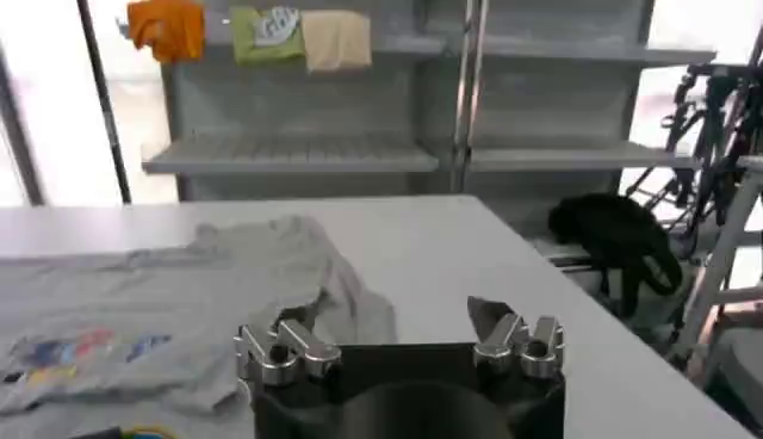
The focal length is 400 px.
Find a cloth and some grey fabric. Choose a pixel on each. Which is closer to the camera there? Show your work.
Cloth: pixel (335, 29), depth ≈ 111.1 cm
Grey fabric: pixel (255, 270), depth ≈ 48.7 cm
Depths: 48.7 < 111.1
Closer to the camera: grey fabric
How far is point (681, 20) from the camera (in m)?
1.690
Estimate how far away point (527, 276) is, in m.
0.499
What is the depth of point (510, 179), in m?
1.765
